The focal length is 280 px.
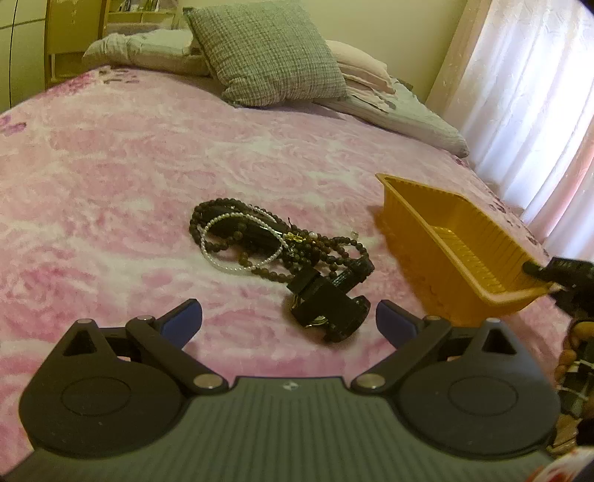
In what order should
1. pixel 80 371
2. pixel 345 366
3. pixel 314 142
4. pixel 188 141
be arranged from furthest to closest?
pixel 314 142 → pixel 188 141 → pixel 345 366 → pixel 80 371

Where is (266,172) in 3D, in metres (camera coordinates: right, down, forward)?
(-0.037, -0.092, 0.405)

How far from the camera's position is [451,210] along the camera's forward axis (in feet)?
1.436

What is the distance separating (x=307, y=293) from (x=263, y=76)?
613 mm

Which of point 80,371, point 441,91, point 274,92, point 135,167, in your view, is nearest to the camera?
point 80,371

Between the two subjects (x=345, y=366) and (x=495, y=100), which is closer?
(x=345, y=366)

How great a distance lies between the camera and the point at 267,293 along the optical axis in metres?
0.223

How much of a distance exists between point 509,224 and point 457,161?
46.0cm

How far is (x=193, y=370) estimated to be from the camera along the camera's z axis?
64 millimetres

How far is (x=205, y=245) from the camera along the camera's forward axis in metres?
0.240

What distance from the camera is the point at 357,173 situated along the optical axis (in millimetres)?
522

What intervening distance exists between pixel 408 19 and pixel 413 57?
357 millimetres

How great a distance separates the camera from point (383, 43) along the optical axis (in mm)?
1748

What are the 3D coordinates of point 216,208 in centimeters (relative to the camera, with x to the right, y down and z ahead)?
(-7.1, -2.5, 26.1)

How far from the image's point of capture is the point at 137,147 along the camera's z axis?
34.5 centimetres

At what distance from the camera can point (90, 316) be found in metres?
0.146

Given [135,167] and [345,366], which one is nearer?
[345,366]

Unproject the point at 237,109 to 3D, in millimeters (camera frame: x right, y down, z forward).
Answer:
(-126, -297, 601)

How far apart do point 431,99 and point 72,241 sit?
99.01 inches

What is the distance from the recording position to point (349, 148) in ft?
2.065

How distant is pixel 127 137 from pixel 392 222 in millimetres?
420

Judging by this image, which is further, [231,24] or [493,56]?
[493,56]

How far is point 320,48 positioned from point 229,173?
0.595 m
